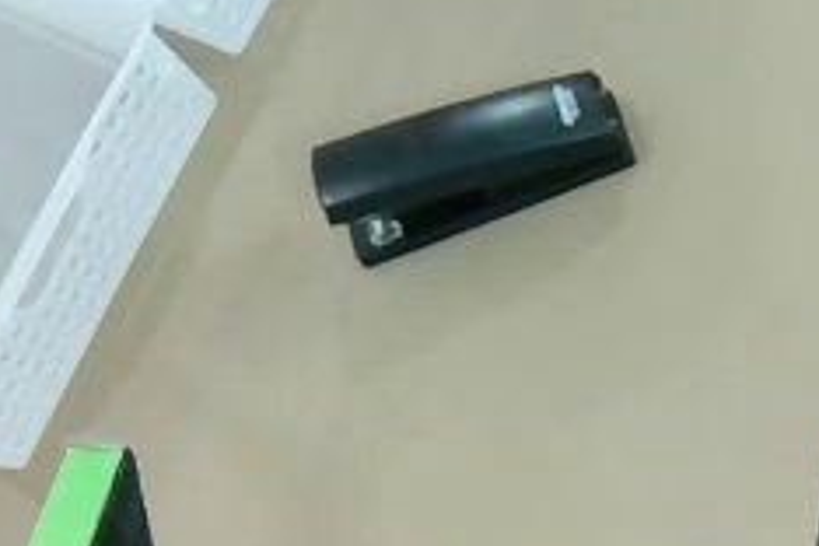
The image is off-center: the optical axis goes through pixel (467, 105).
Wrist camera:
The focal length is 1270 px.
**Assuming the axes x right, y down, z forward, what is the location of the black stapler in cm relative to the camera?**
(-2.2, 2.8, 46.4)

